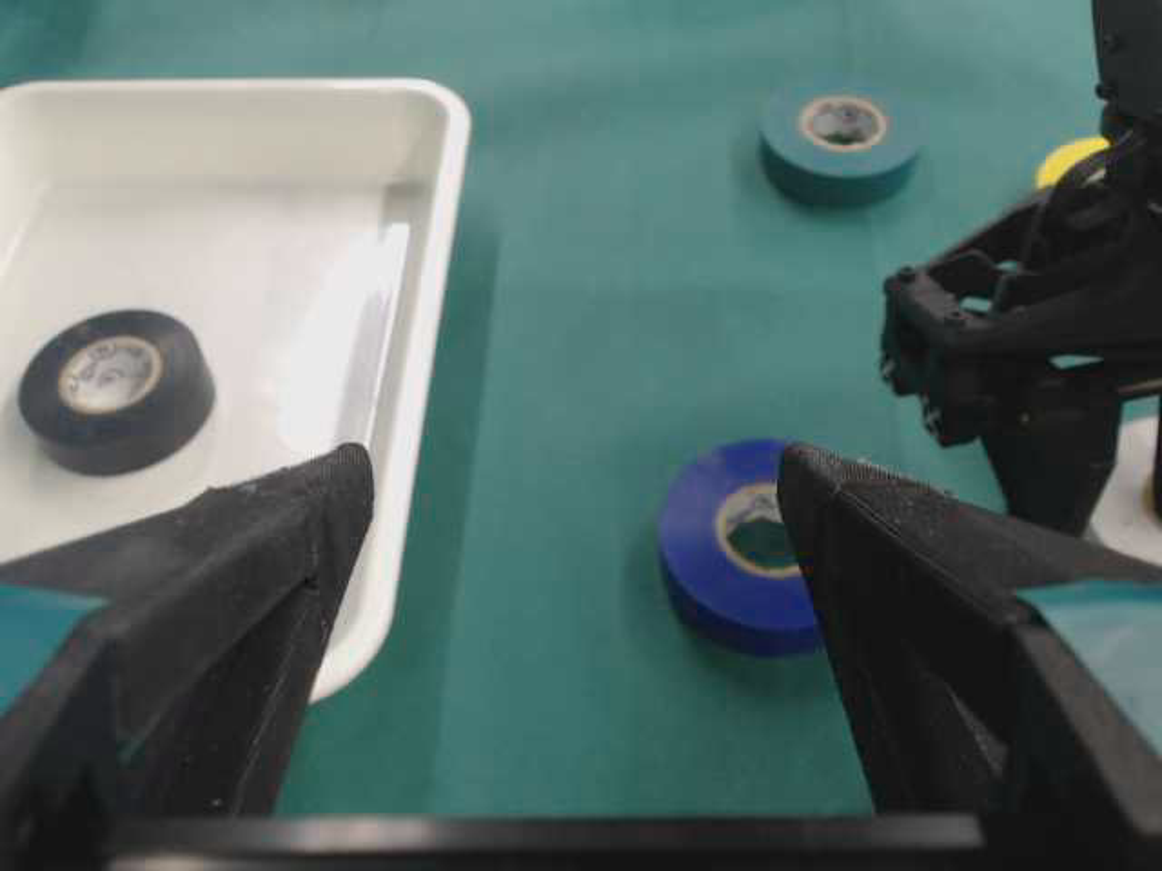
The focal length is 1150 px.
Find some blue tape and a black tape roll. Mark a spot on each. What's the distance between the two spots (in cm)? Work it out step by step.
Blue tape: pixel (748, 606), depth ≈ 36.8 cm
Black tape roll: pixel (118, 391), depth ≈ 43.6 cm
Difference across the image ≈ 23.8 cm
Depth difference = 43.6 - 36.8 = 6.8 cm
Distance = √(difference across the image² + depth difference²) = √(23.8² + 6.8²) = 24.8 cm
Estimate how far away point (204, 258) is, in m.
0.50
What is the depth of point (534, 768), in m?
0.36
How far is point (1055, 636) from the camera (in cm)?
9.3
